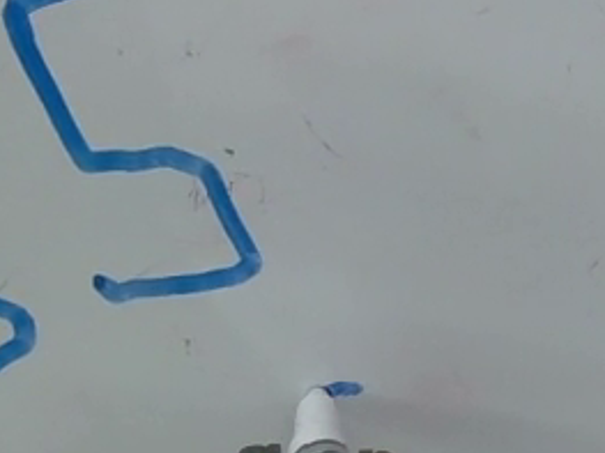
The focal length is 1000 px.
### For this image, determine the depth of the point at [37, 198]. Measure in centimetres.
Roughly 15.9 centimetres from the viewpoint.

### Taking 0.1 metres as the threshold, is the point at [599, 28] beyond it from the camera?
Yes.

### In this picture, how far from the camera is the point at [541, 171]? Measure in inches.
7.1 inches.

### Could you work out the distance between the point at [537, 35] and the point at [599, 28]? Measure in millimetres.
11 millimetres or so.

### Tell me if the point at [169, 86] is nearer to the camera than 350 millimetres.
Yes.

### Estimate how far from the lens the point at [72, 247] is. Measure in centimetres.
It's about 16.3 centimetres away.

